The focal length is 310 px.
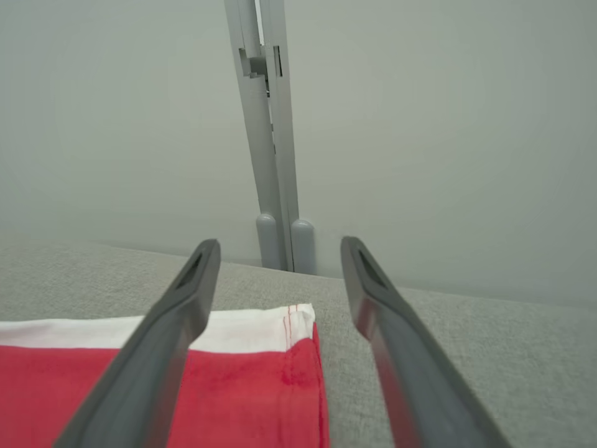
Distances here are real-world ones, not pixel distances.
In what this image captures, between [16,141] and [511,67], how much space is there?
85.2cm

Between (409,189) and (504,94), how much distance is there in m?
0.147

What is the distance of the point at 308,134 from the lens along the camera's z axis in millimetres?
431

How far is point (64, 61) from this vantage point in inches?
18.39

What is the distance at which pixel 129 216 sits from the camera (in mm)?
620

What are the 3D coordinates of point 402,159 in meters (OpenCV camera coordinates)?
(0.137, -0.085, 0.419)

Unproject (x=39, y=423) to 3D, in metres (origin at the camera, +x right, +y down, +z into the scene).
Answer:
(-0.130, 0.101, 0.140)

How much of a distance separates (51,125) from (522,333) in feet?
2.445

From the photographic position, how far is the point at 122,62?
447 millimetres

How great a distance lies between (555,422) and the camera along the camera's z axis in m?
0.149

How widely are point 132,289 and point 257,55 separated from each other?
323 mm

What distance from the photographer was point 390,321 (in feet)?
0.254

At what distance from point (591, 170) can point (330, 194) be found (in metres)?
0.306

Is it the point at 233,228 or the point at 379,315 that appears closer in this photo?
the point at 379,315

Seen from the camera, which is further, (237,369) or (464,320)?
(464,320)

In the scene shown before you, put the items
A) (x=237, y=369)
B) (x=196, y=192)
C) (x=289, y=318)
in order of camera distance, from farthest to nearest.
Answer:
1. (x=196, y=192)
2. (x=289, y=318)
3. (x=237, y=369)

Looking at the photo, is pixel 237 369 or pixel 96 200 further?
pixel 96 200

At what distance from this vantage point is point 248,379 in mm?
165

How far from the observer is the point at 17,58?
48.1 cm

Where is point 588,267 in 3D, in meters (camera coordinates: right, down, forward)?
(0.390, 0.058, 0.437)

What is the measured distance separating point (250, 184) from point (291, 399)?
1.305ft

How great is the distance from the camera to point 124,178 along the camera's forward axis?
569mm

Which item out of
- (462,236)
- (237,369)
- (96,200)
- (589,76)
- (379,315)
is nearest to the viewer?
(379,315)
